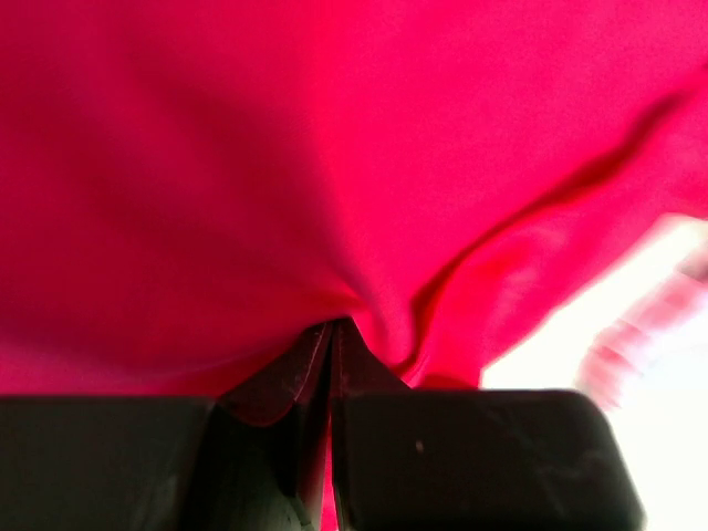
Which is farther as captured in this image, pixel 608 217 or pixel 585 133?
pixel 608 217

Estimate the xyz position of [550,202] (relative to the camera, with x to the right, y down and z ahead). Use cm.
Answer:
(8.9, -3.1, 19.1)

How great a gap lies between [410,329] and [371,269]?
0.144 ft

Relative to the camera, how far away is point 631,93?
0.573ft

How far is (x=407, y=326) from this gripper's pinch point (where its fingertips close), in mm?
48

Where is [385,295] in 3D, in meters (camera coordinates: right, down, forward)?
(0.014, 0.009, 0.168)

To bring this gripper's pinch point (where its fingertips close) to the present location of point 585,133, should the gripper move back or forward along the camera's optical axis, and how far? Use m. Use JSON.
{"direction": "forward", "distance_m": 0.027}

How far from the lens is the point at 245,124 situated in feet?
0.360

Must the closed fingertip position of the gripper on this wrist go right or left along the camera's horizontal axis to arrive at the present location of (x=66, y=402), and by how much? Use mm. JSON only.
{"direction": "left", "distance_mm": 17}

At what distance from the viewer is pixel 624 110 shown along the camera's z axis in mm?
179

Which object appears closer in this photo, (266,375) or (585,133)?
(266,375)

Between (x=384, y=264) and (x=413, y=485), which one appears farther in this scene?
(x=384, y=264)

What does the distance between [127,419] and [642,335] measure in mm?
526

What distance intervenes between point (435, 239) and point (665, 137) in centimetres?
11.8

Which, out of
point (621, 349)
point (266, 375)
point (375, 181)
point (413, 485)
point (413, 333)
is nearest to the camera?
point (413, 485)

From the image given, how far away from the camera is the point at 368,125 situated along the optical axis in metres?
0.128

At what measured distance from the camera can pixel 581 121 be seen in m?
0.171

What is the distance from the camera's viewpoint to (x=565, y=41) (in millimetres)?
145

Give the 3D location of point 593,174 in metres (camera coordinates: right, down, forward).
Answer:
(0.110, -0.045, 0.193)

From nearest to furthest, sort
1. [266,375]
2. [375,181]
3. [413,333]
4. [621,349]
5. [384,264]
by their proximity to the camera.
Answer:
[266,375] → [375,181] → [384,264] → [413,333] → [621,349]

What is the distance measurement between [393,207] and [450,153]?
28 mm

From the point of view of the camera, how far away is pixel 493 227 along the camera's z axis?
0.185 metres

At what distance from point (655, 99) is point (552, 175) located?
53 millimetres

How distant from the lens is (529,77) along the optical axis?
148 millimetres

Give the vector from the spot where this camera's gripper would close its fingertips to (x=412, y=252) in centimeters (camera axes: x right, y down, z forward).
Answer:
(3.0, -2.5, 2.0)

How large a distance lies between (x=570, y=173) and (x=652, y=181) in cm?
5.2

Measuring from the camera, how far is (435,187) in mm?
156
